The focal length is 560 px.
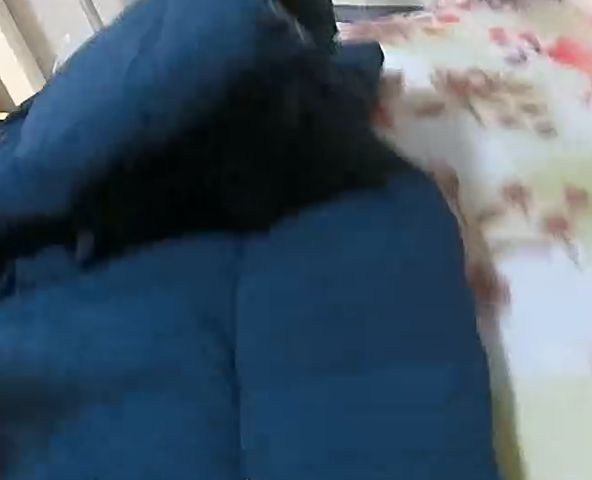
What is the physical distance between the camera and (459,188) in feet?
0.82

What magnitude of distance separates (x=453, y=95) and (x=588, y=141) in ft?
0.30

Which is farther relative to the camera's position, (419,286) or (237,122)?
(237,122)

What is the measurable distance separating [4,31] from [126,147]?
3.462 feet

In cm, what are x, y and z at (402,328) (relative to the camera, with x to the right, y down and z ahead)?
(3.0, 2.3, 15.2)

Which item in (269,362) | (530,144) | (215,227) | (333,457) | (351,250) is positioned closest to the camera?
(333,457)

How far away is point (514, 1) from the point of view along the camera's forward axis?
45.7 cm

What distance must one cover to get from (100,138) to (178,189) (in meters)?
0.03

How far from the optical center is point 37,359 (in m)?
0.17

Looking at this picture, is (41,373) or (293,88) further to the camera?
(293,88)

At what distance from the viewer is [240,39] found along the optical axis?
0.573ft

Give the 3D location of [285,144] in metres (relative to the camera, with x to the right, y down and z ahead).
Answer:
(-0.003, -0.034, 0.199)

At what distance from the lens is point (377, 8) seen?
32.39 inches

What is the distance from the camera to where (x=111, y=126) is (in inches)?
7.35

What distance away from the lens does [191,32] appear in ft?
0.59

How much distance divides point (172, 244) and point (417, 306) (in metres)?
0.09

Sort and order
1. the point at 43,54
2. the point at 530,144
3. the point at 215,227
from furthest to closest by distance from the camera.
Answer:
the point at 43,54
the point at 530,144
the point at 215,227

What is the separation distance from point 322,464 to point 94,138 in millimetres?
134

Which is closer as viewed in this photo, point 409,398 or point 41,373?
point 409,398

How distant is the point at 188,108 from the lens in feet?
0.60

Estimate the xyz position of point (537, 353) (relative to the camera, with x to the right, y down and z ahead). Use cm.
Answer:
(8.1, 3.2, 17.1)

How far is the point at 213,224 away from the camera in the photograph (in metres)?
0.21
